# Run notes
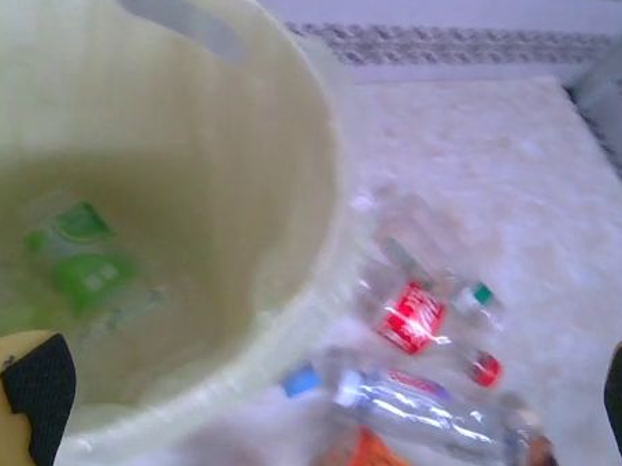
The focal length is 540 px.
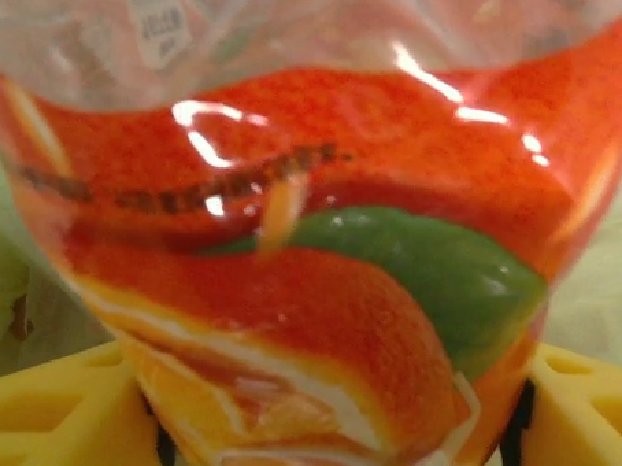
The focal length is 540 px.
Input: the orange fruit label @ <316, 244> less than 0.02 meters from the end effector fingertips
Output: nope
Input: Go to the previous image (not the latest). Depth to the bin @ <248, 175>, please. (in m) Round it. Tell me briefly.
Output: 0.37 meters from the camera.
